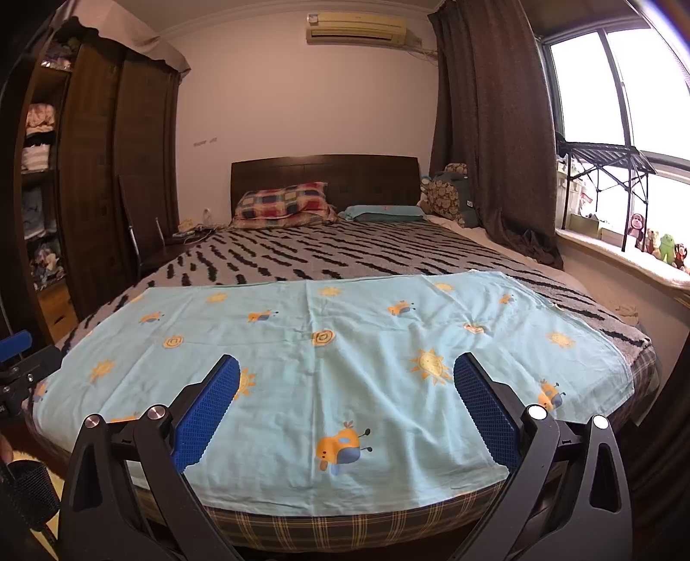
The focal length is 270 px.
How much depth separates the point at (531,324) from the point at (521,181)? Approx. 56.7 centimeters
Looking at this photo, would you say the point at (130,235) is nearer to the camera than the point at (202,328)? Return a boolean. False
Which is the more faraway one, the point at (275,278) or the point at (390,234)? The point at (390,234)
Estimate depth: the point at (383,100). Approx. 173.0 centimeters
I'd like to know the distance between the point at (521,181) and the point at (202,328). Approx. 137.1 centimeters
